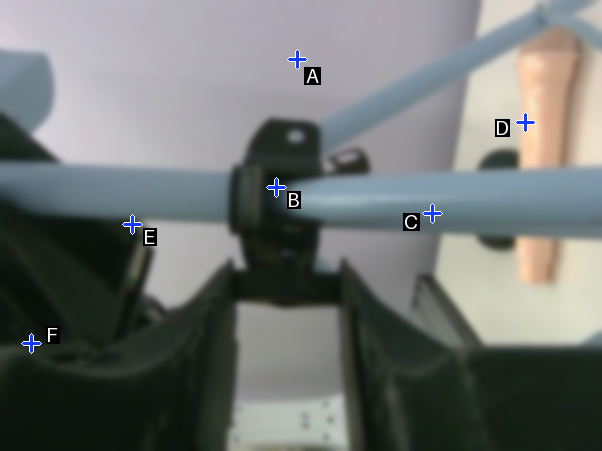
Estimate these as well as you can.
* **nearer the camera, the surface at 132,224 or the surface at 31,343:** the surface at 31,343
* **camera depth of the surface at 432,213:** 10.9cm
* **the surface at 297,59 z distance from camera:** 62.0cm
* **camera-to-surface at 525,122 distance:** 37.5cm
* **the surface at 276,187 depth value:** 12.7cm
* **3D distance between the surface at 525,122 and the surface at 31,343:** 40.1cm
